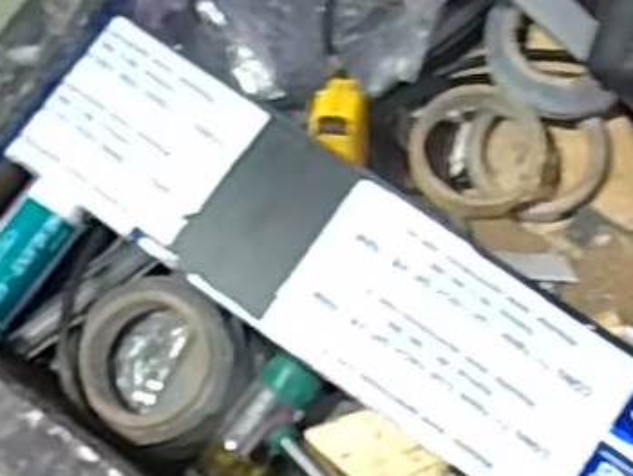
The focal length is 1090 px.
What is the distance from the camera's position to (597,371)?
1.855 feet

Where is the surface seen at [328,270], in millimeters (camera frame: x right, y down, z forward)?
(7, 18, 605)

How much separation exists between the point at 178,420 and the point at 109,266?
12.1cm

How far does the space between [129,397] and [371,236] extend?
0.240 metres

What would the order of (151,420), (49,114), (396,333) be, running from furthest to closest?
1. (151,420)
2. (49,114)
3. (396,333)

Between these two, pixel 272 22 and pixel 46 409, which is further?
pixel 272 22

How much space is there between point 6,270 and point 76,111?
14.7 cm

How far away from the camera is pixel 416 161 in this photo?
29.02 inches

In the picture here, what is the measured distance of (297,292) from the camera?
0.605 meters

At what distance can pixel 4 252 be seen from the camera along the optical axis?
75.3 centimetres

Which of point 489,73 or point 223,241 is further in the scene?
point 489,73

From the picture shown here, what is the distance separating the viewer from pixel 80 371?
73.3 cm

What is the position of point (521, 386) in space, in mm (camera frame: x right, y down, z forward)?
(109, 79, 570)

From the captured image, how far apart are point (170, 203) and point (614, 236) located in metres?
0.292

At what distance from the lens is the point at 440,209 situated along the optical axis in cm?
73.0

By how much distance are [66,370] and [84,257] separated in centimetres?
8.0

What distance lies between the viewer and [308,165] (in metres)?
0.619

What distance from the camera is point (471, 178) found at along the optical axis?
0.753m

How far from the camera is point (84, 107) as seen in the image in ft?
2.152

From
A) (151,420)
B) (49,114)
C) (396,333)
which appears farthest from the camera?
(151,420)

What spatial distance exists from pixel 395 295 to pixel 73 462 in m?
0.218

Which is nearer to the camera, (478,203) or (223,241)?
(223,241)

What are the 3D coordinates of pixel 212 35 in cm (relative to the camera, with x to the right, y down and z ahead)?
(-7.1, -14.1, 78.6)
